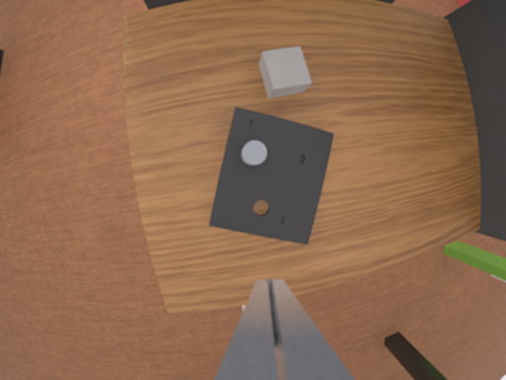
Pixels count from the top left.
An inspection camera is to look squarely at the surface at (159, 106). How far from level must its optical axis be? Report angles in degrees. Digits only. 90
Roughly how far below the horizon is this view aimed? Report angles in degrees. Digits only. 83
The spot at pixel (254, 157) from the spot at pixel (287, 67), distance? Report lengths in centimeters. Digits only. 14
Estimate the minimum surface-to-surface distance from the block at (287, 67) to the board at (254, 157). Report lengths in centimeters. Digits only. 3
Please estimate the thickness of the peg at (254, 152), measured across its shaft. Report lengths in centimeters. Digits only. 3
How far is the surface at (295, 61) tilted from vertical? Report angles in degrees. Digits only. 90
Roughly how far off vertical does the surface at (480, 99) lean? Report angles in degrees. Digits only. 0
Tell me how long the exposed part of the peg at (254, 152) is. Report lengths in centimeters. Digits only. 5
